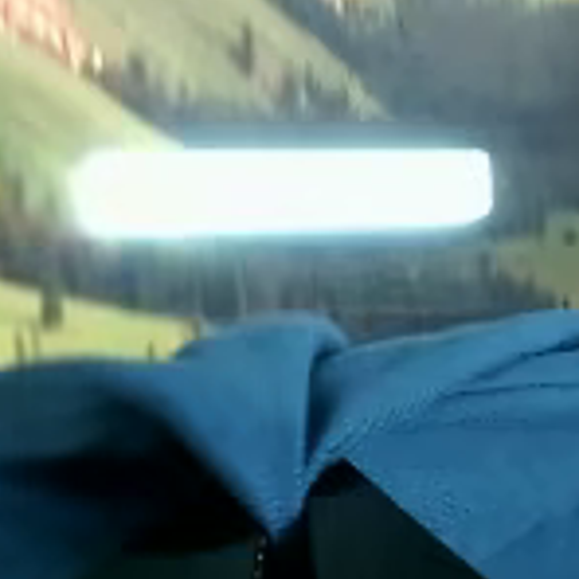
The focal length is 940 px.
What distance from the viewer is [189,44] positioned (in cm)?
28.0

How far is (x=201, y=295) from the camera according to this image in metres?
0.28

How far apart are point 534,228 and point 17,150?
16.9 centimetres

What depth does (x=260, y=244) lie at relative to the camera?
28.6 cm

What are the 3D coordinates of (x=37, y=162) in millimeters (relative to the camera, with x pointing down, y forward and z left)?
(-36, 265, 71)

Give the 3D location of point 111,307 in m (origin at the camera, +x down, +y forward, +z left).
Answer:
(0.005, 0.269, 0.051)

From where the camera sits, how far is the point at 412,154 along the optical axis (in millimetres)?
305

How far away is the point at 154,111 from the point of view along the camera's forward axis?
27.6cm

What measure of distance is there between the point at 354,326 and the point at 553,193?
87 millimetres

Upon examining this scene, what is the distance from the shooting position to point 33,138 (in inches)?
10.42

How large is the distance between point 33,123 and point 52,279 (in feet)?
0.14

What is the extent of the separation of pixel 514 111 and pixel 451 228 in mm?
47

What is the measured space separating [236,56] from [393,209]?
2.68 inches

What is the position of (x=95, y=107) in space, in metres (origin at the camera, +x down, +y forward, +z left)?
(-0.052, 0.271, 0.055)

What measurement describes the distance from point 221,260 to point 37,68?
7.5 cm

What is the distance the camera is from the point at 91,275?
26.8cm

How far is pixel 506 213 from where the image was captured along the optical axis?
0.32 meters

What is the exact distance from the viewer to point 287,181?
0.29 m
